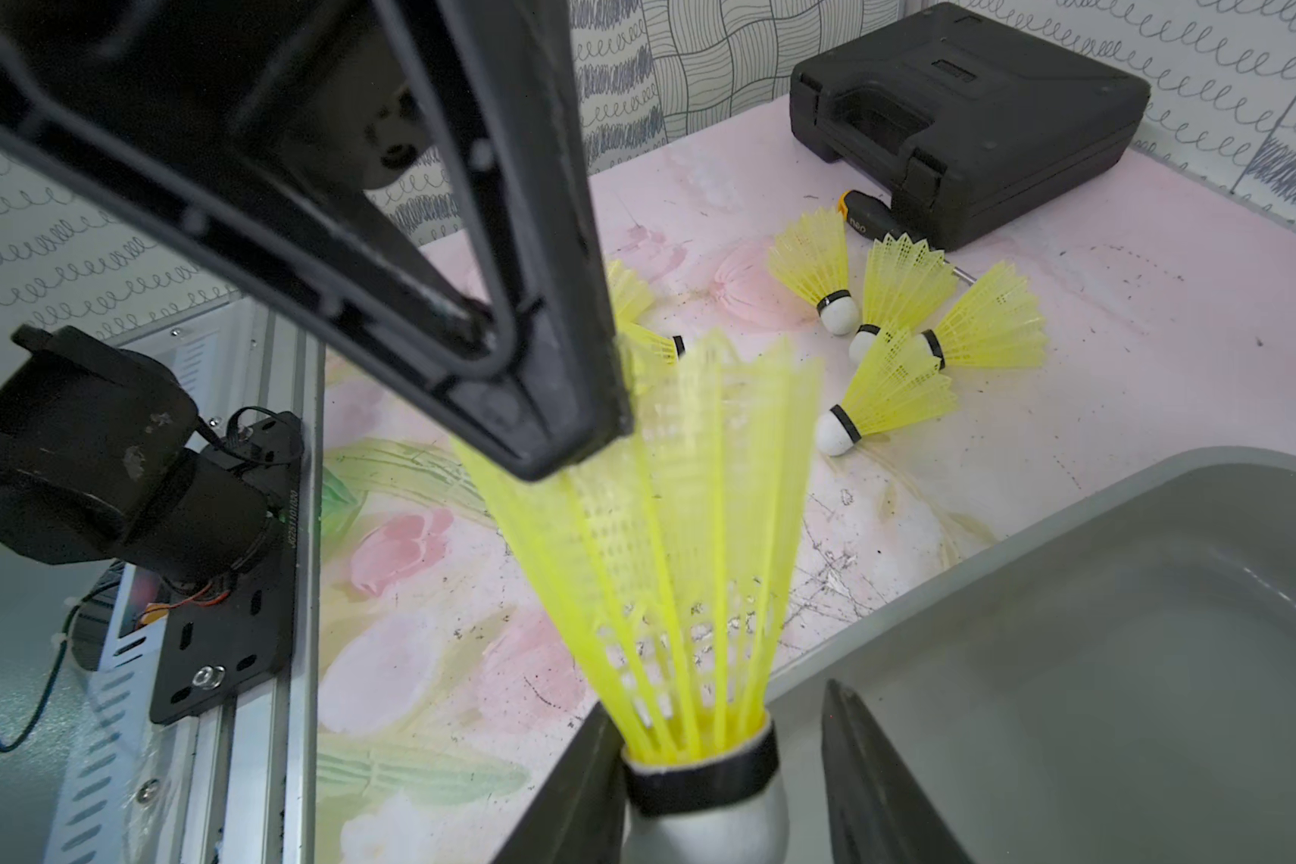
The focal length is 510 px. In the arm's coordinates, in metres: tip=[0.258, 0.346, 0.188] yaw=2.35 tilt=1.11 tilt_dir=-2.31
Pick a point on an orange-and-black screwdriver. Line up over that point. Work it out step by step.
Orange-and-black screwdriver: at (861, 212)
Spot straight below the gripper: (723, 721)
Offset right in the picture: about 0.096 m
Offset up in the picture: about 0.363 m
Picture right, in the arm's axes = (cos(yaw), sin(yaw)) = (cos(2.35), sin(2.35)) = (-0.703, 0.711)
Picture up, in the arm's axes = (-sin(yaw), cos(yaw)) = (-0.711, -0.703)
Move = offset right * picture right + offset up * picture up = 0.096 * (-0.703, 0.711) + 0.363 * (-0.711, -0.703) = (-0.326, -0.187) m
New position = tip + move = (0.258, 0.346) + (-0.326, -0.187) = (-0.068, 0.159) m
Distance to move = sqrt((-0.326)^2 + (-0.187)^2) = 0.376 m
Lined up already (within 0.02 m)? 0.376 >= 0.02, so no
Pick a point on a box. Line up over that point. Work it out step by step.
Box: at (993, 116)
Spot straight below the gripper: (723, 721)
Offset right in the picture: about 0.191 m
Offset up in the picture: about 0.388 m
Picture right, in the arm's axes = (cos(yaw), sin(yaw)) = (cos(2.35), sin(2.35)) = (-0.703, 0.711)
Picture up, in the arm's axes = (-sin(yaw), cos(yaw)) = (-0.711, -0.703)
Move = offset right * picture right + offset up * picture up = 0.191 * (-0.703, 0.711) + 0.388 * (-0.711, -0.703) = (-0.410, -0.137) m
New position = tip + move = (0.258, 0.346) + (-0.410, -0.137) = (-0.152, 0.209) m
Distance to move = sqrt((-0.410)^2 + (-0.137)^2) = 0.432 m
Lined up already (within 0.02 m)? 0.432 >= 0.02, so no
